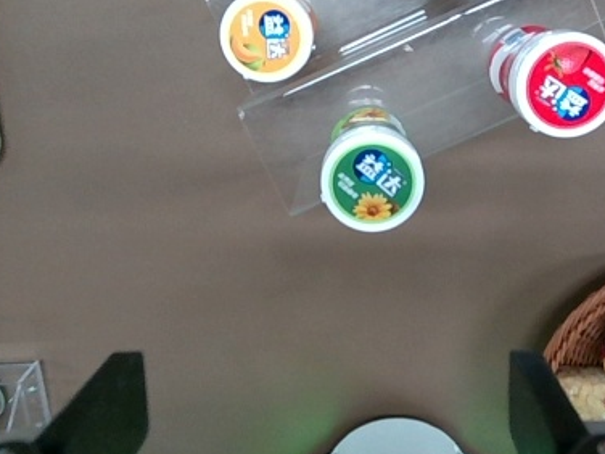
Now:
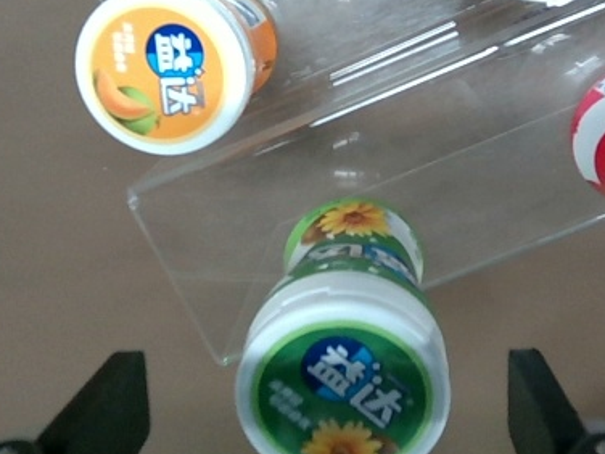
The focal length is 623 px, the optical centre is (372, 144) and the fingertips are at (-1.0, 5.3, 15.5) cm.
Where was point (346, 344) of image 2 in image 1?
[374, 153]
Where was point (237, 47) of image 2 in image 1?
[306, 22]
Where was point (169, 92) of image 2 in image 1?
[271, 46]
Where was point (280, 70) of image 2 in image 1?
[318, 41]
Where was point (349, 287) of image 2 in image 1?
[373, 129]
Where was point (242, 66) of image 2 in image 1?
[308, 33]
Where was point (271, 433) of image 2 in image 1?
[339, 203]
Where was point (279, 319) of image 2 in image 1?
[341, 144]
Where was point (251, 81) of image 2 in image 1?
[311, 42]
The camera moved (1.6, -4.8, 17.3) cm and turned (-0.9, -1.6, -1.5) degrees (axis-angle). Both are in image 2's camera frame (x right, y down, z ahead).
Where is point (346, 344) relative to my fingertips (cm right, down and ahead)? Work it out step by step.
Same point in image 1: (374, 153)
Lens distortion: small
With the camera's turn undone = (374, 153) rotated by (0.9, 1.6, 1.5) degrees = (391, 143)
Parallax in y = 143 - 344 = -201 px
Pixels from centre = 143 - 144 = -1 px
Depth = (focal length × move down - pixels from centre × move ahead) / parallax = (623 × (-4.8) - (-1) × 17.3) / (-201) = (-2990.4 - (-17.3)) / (-201) = -2973.1 / (-201) = 14.8 cm
Right of the camera = (x - centre x) × depth / focal length = (346 - 372) × 14.8 / 623 = -0.6 cm
Down from the camera = (y - centre y) × depth / focal length = (344 - 144) × 14.8 / 623 = 4.8 cm
Offset = (right, down, depth) - fingertips = (-0.6, 4.8, 14.8) - (-1.0, 5.3, 15.5) = (0.4, -0.5, -0.7) cm
Between the fingers? yes
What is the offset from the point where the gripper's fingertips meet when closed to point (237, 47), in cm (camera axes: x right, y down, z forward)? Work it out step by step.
Same point in image 1: (306, 22)
Lens distortion: small
With the camera's turn undone = (306, 22) rotated by (0.9, 1.6, 1.5) degrees = (327, 11)
Parallax in x = 327 - 237 = 90 px
Pixels from centre = 327 - 372 = -45 px
Depth = (focal length × move right - pixels from centre × move ahead) / parallax = (623 × 1.6 - (-45) × 17.3) / 90 = (996.8 - (-778.5)) / 90 = 1775.3 / 90 = 19.7 cm
Right of the camera = (x - centre x) × depth / focal length = (237 - 372) × 19.7 / 623 = -4.3 cm
Down from the camera = (y - centre y) × depth / focal length = (47 - 144) × 19.7 / 623 = -3.1 cm
Offset = (right, down, depth) - fingertips = (-4.3, -3.1, 19.7) - (-1.0, 5.3, 15.5) = (-3.3, -8.4, 4.2) cm
Between the fingers? no
